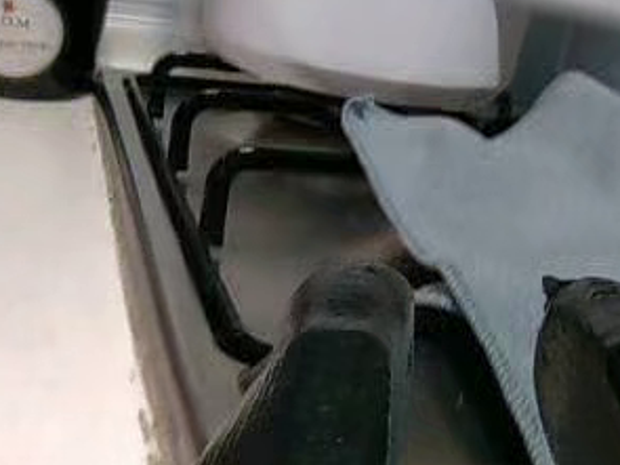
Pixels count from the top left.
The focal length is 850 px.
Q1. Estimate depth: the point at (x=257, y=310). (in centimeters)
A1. 25.4 cm

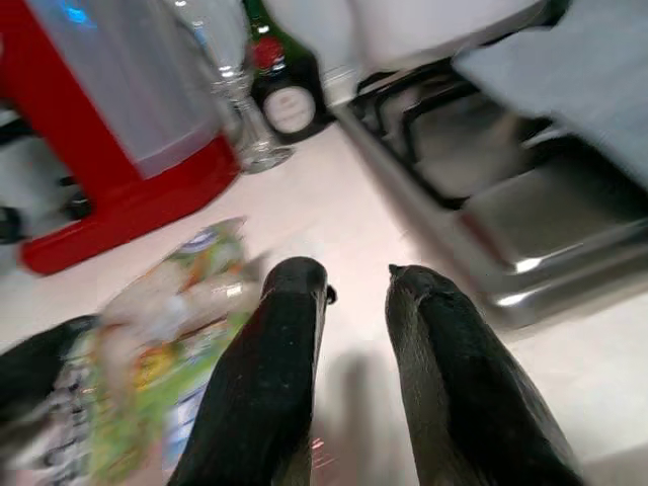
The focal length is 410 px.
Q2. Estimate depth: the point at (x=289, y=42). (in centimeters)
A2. 47.2 cm

